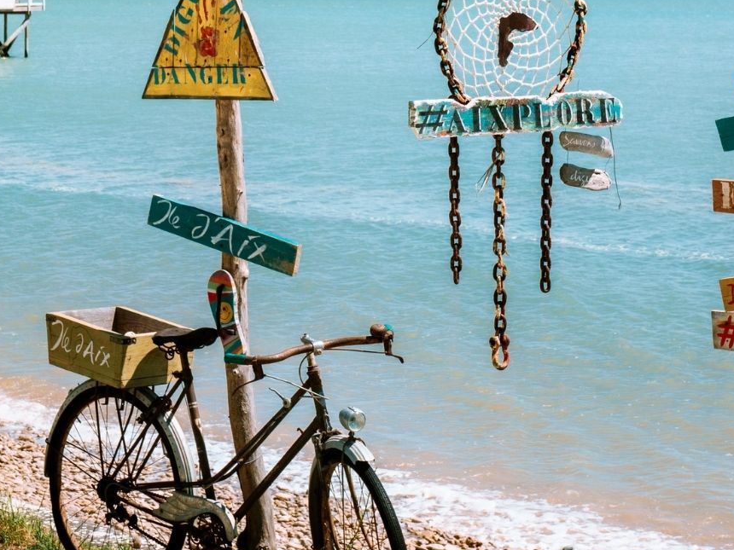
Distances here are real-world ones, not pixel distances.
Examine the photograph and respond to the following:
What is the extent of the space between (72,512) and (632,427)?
5913mm

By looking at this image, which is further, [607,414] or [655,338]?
[655,338]

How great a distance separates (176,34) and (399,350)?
9.36 metres

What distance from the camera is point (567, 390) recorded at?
1281 centimetres

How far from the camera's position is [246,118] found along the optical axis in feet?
131

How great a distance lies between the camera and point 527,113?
4.53 m

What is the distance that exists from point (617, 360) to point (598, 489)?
4.32 m

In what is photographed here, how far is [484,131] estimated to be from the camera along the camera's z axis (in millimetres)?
4502

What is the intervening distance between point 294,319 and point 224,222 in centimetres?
1093

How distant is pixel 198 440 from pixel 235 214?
945mm

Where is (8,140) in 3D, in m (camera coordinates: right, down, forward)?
(-9.95, -3.75, 35.31)

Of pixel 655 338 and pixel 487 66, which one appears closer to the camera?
pixel 487 66

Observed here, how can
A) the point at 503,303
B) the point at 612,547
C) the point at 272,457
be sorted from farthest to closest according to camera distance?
1. the point at 272,457
2. the point at 612,547
3. the point at 503,303

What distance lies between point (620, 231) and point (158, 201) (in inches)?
692

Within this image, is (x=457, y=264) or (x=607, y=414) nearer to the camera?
(x=457, y=264)

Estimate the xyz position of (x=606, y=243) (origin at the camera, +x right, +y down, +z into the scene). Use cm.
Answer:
(394, -52, 2084)

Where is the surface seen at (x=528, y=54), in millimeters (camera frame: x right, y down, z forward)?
(608, -830, 4770)

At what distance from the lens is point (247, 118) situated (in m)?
39.3

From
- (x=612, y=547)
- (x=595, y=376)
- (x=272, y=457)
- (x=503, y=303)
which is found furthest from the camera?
(x=595, y=376)

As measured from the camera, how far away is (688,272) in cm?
1861

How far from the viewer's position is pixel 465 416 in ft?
38.1

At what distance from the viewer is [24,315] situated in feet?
51.4

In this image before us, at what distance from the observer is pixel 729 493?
988 centimetres
